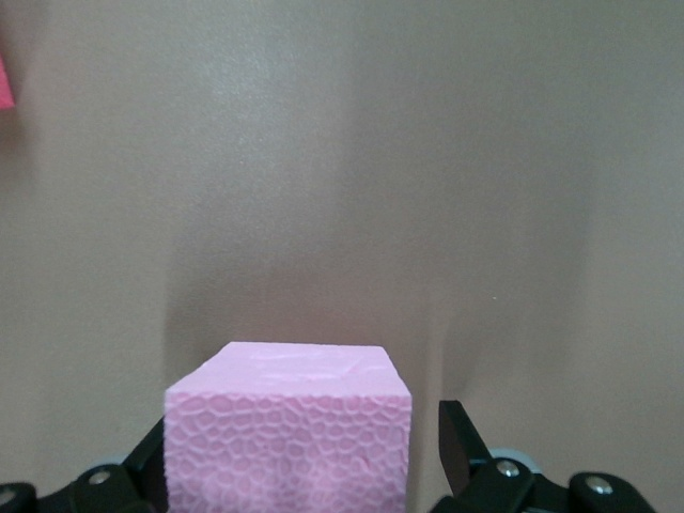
Input: What's the sideways correction so the jaws line up with the pink block at (279, 428)?
Output: left 0.5cm
Input: Find the distance between the pink block at (279, 428) and the camera.
Output: about 9.9cm
